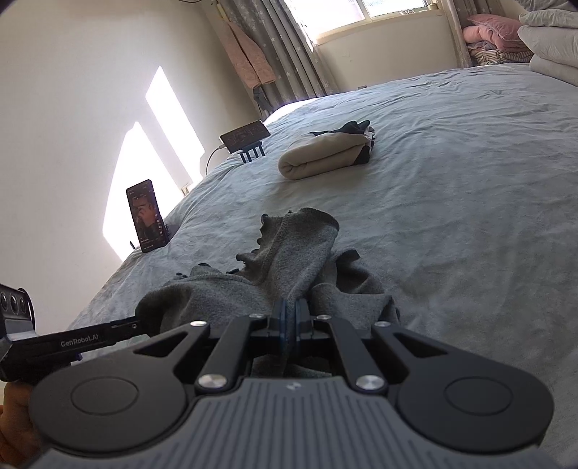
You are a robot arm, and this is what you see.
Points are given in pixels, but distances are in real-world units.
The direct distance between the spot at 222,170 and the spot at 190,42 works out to 174cm.
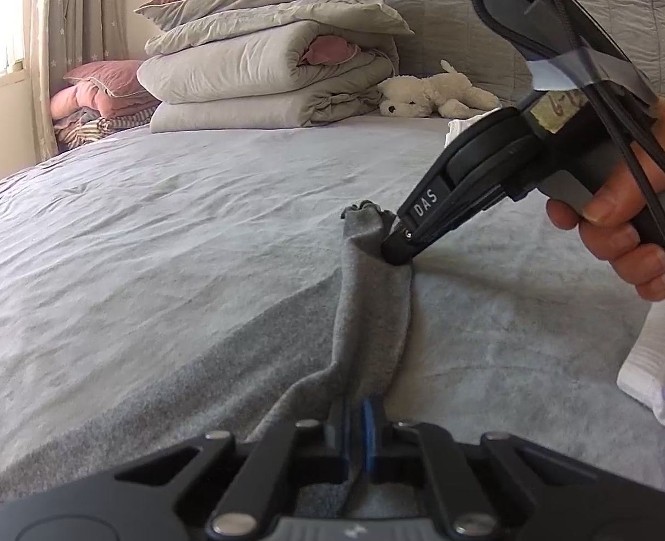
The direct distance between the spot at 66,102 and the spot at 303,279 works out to 200cm.
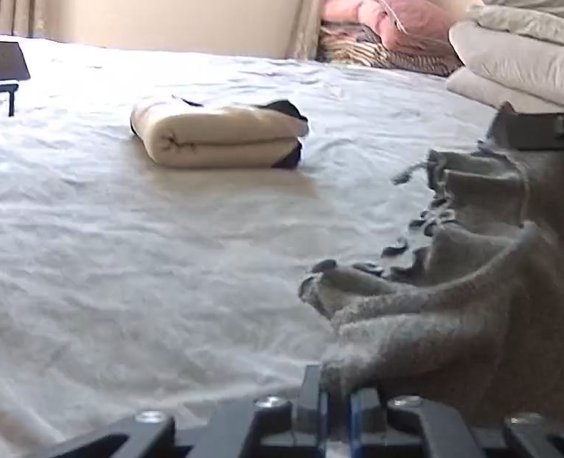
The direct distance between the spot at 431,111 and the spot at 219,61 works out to 63cm.
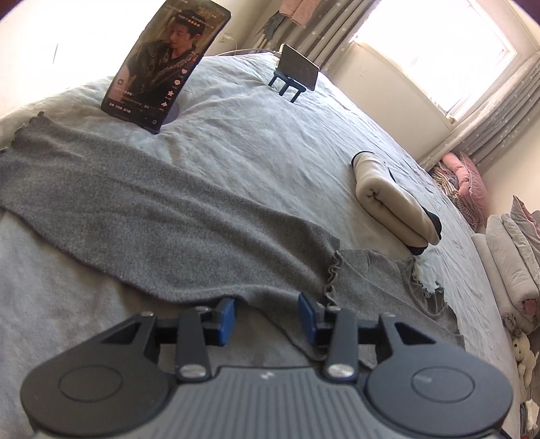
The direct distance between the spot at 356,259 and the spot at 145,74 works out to 31cm.
